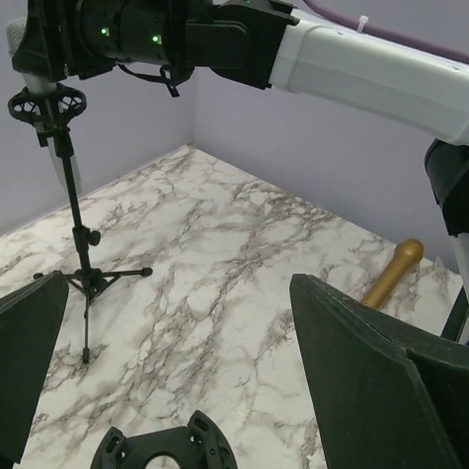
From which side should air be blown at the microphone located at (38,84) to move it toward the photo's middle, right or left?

left

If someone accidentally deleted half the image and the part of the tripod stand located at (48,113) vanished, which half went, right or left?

left

